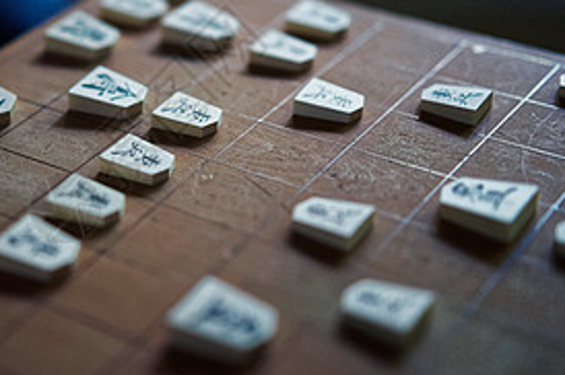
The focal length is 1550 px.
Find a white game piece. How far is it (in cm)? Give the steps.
Position in the image: (221, 322)
Opposite edges: (168, 316), (275, 328)
Apparent size = sqrt((275 - 168)^2 + (328 - 316)^2) = 108 px
Real size: about 2.8 cm
Depth = focal length * real size / apparent size = 1550 * 2.8 / 108 = 40.2 cm
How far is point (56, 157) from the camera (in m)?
0.481
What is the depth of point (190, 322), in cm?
40.3
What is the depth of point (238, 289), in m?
0.423
